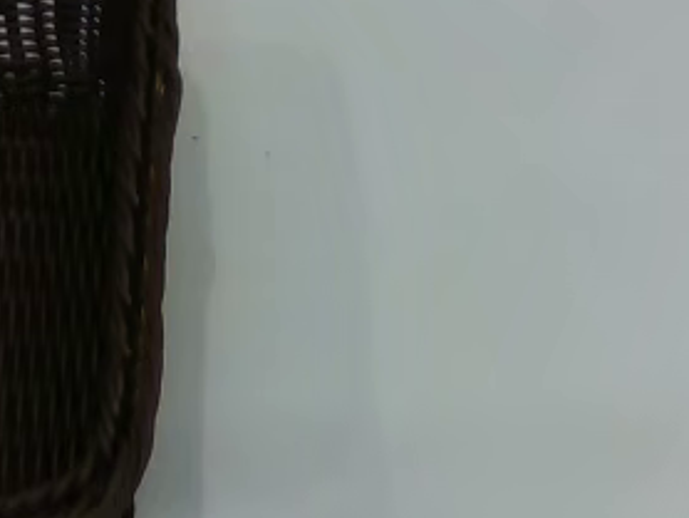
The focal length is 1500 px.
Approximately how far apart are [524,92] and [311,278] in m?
0.140

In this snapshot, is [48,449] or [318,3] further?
[318,3]

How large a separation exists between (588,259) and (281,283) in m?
0.124

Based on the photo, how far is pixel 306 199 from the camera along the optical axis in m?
0.632

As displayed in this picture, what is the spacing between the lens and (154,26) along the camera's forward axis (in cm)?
57.0

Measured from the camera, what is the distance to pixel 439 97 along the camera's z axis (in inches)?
26.46

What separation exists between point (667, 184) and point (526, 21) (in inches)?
4.49

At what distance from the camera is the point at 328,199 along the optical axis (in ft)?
2.074

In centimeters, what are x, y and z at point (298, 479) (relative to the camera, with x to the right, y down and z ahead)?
(-1.7, 8.0, 54.2)

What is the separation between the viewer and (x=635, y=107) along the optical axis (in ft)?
2.190

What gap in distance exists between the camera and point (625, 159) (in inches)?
25.48

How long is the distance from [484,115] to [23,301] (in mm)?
216

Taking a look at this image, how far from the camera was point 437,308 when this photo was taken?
594mm

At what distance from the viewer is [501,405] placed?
0.565 m

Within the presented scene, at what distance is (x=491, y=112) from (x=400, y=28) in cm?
6.8

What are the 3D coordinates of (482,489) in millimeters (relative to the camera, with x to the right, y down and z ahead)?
(50, 83, 541)

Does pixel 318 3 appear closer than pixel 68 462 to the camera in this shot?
No

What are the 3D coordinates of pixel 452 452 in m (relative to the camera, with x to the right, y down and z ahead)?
(0.040, 0.071, 0.551)

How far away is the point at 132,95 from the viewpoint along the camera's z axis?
547 millimetres

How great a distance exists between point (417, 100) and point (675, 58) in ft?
0.385
